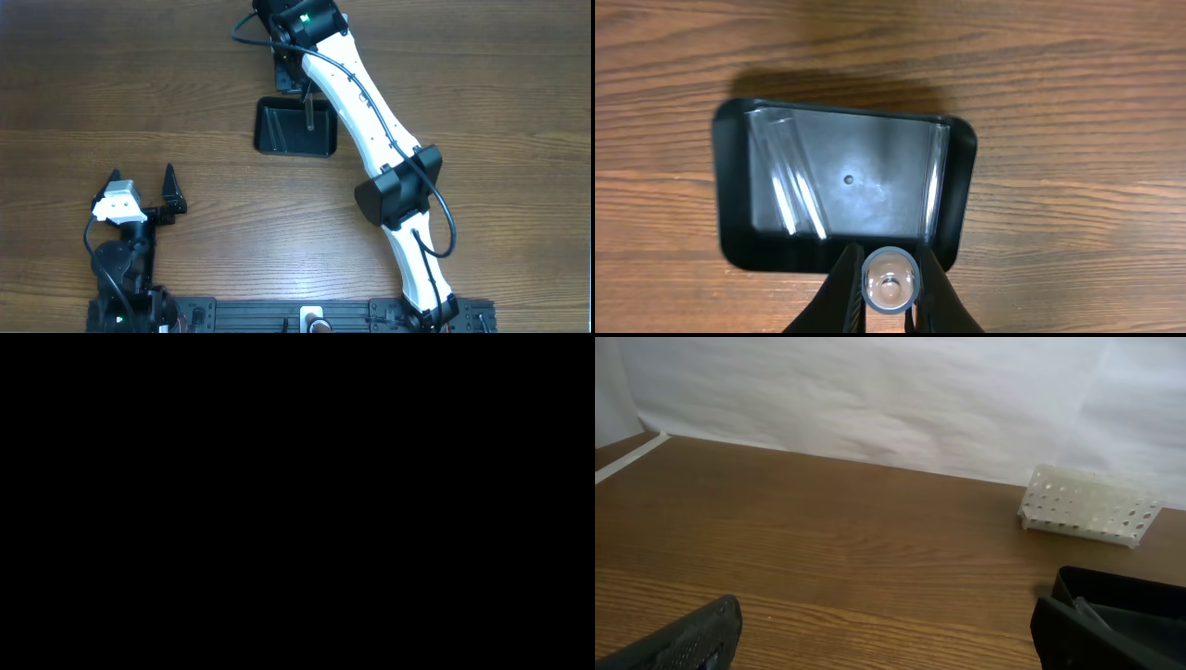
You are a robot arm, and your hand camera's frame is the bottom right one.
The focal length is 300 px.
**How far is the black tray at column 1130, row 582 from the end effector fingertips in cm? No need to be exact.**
37cm.

